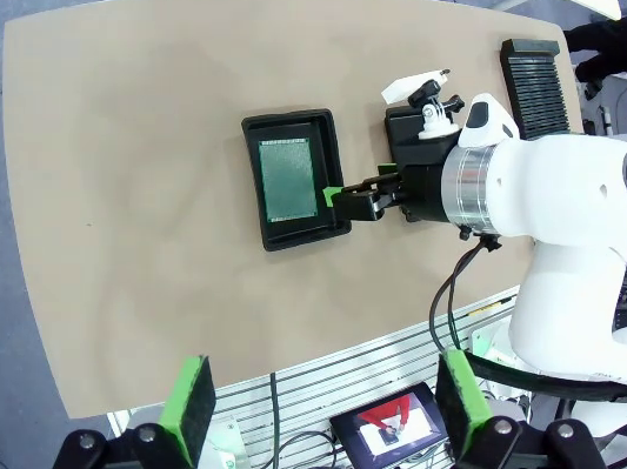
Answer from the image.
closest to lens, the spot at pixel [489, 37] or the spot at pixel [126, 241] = the spot at pixel [126, 241]
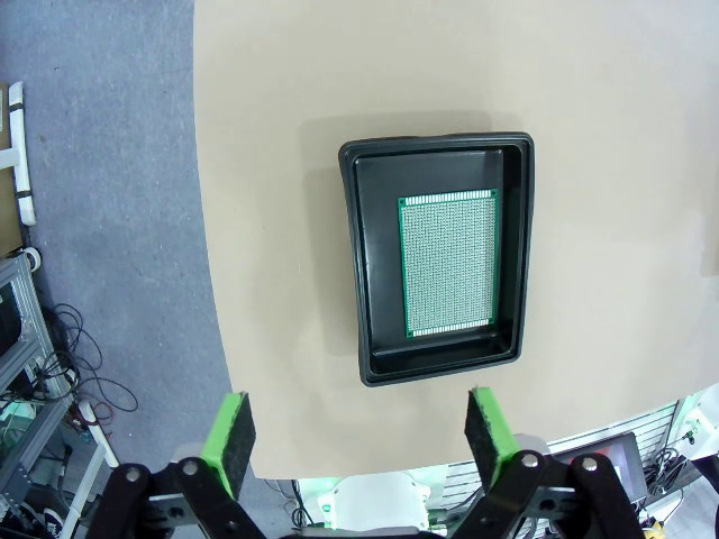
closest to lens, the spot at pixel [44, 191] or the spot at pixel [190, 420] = the spot at pixel [44, 191]
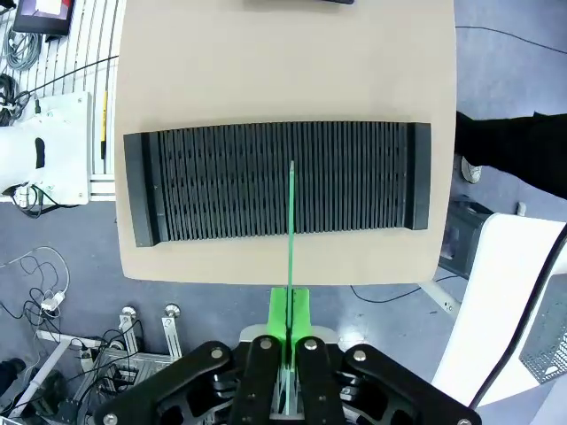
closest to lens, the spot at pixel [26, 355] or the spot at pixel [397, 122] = the spot at pixel [397, 122]
